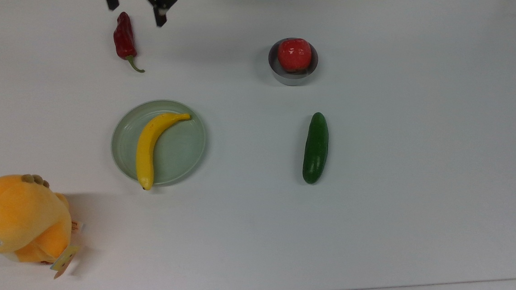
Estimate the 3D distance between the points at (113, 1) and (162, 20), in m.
0.10
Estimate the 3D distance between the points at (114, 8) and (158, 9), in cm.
9.7
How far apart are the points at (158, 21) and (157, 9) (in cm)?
2.0
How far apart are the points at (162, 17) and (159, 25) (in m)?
0.02
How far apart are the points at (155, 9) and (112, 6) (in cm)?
9.5
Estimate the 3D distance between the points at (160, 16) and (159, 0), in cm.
3.0
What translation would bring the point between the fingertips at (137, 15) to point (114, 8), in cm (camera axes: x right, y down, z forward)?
-4.0, -1.3, 0.5
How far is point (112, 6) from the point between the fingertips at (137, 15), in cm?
4.4
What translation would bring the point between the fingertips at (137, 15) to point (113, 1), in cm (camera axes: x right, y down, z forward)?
-3.9, -2.3, -0.5
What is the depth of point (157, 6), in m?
0.62
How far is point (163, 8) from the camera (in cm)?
63.0
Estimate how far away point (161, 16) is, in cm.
64.6
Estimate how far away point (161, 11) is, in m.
0.64
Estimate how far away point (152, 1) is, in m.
0.62
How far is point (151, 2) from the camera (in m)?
0.62
